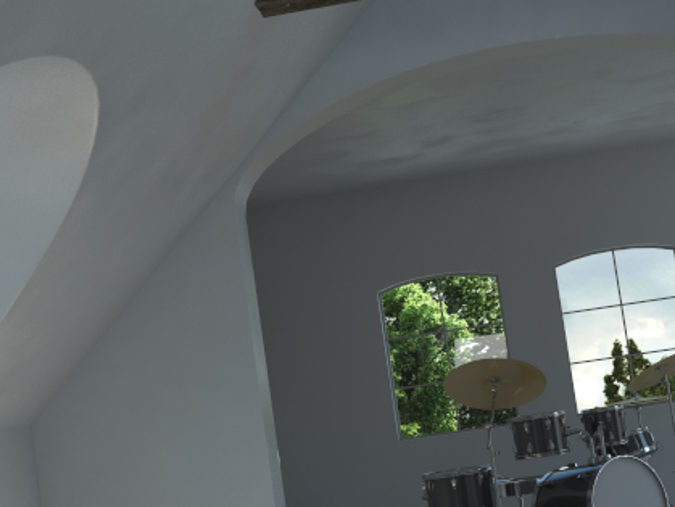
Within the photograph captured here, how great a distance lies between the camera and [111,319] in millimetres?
6140

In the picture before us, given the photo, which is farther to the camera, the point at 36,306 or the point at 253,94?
the point at 253,94

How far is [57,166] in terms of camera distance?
4.67 metres

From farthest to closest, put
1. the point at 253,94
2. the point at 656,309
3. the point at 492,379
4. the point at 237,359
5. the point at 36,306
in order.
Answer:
the point at 656,309, the point at 492,379, the point at 237,359, the point at 253,94, the point at 36,306

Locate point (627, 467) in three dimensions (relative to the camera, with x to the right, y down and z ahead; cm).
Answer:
(177, 131, 871)

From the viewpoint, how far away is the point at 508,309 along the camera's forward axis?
36.5ft

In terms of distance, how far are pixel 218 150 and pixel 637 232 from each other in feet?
19.6

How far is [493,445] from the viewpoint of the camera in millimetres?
11030

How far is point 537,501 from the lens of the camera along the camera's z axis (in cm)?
892

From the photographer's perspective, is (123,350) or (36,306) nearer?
(36,306)

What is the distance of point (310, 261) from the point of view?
11.4 metres

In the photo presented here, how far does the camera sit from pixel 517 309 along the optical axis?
11.1m

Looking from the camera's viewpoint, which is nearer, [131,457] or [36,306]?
[36,306]

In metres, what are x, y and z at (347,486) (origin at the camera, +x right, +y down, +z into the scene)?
(0.08, 1.83, 11.14)

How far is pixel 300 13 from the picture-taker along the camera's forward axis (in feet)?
17.9

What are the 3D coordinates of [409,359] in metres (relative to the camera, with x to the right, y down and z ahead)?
(0.57, 0.84, 11.28)

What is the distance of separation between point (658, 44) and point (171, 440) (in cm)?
270

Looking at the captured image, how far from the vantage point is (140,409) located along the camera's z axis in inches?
242

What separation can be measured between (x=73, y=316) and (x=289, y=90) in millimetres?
1318

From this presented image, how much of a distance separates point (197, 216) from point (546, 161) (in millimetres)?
5539

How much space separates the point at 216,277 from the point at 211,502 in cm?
97

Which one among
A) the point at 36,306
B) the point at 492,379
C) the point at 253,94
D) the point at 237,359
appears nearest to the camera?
the point at 36,306

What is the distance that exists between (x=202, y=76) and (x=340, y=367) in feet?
21.1
